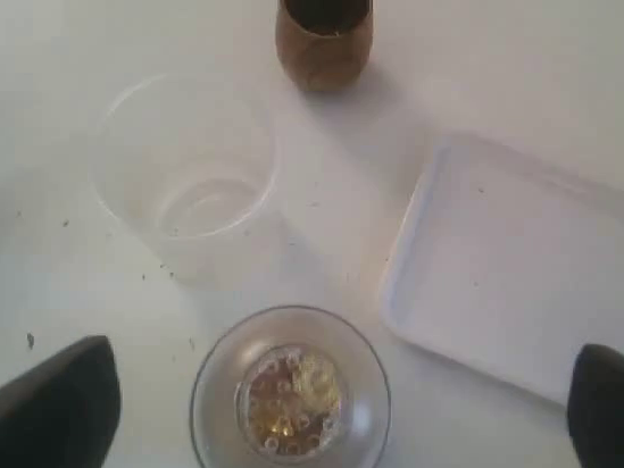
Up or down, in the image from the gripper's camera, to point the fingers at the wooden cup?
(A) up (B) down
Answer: (A)
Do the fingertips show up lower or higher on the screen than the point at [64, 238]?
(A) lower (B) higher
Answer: (A)
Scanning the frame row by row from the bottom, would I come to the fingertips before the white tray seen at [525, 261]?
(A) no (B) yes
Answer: (B)
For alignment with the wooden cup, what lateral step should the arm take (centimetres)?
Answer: left 1.0 centimetres
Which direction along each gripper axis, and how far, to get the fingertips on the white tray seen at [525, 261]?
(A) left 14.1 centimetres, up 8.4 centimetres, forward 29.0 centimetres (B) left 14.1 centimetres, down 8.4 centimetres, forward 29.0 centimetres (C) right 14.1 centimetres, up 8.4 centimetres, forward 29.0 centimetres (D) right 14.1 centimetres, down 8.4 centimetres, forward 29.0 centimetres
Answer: (D)
